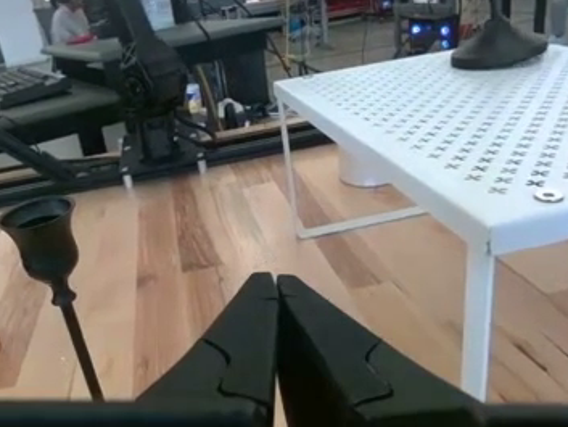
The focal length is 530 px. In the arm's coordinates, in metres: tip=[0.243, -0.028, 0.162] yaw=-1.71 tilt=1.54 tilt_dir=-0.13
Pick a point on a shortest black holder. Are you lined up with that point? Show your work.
Shortest black holder: pixel (37, 221)
Where the gripper would land if lowered vertically: below the image
Error right in the image: about -0.089 m
Error up in the image: about 0.097 m
Image right, in the arm's axes = (cos(yaw), sin(yaw)) = (cos(-1.71), sin(-1.71)) = (-0.139, -0.990)
Image up, in the arm's axes = (-sin(yaw), cos(yaw)) = (0.990, -0.139)
Move = error right * image right + error up * image up = -0.089 * (-0.139, -0.990) + 0.097 * (0.990, -0.139) = (0.108, 0.075) m
Target = tip + move = (0.243, -0.028) + (0.108, 0.075) = (0.351, 0.047) m
Distance to move = sqrt(0.108^2 + 0.075^2) = 0.131 m
Lined up (within 0.02 m)? 0.131 >= 0.02, so no
